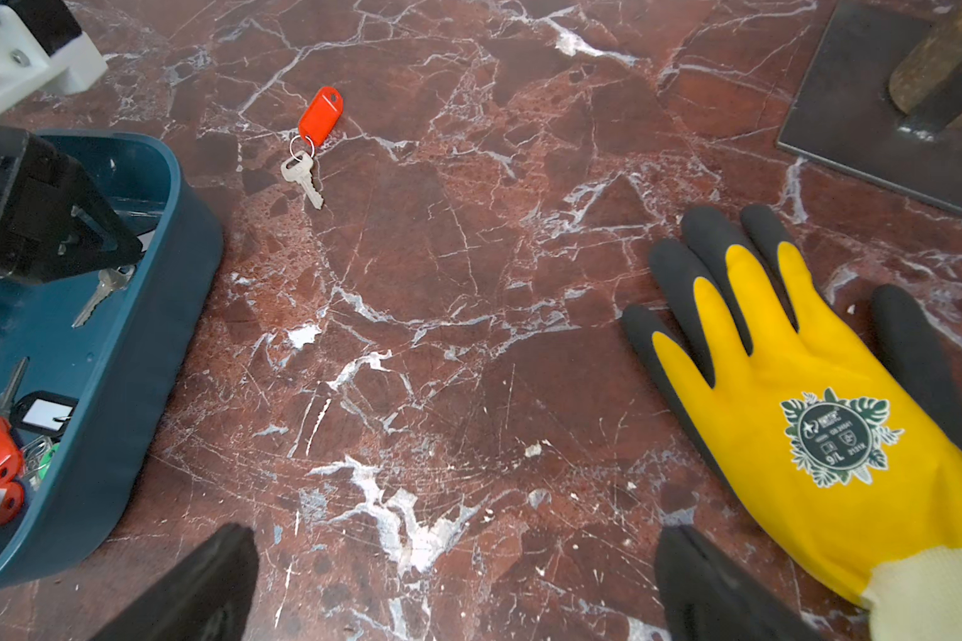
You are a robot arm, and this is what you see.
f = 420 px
Q: Which is nearer to bumping into the bottom border of the picture: the red tag at <319, 119> or the yellow glove?
A: The yellow glove.
Q: From the viewpoint of someone standing in front of the camera but facing away from the lens, on which side, right or left, does the red tag at <319, 119> sit relative to the yellow glove?
A: Left.
Q: Suppose a leash fixed at the camera lets a toy go as far as the yellow glove at most. Could the toy get to the red tag at <319, 119>?
A: No.
Q: Which way should the red tag at <319, 119> slide to get farther from the centre of the photo, right or left?
A: Left.
Q: If the items were listed from top to bottom as they appear in the image, would the yellow glove come after the red tag at <319, 119>?
A: Yes.
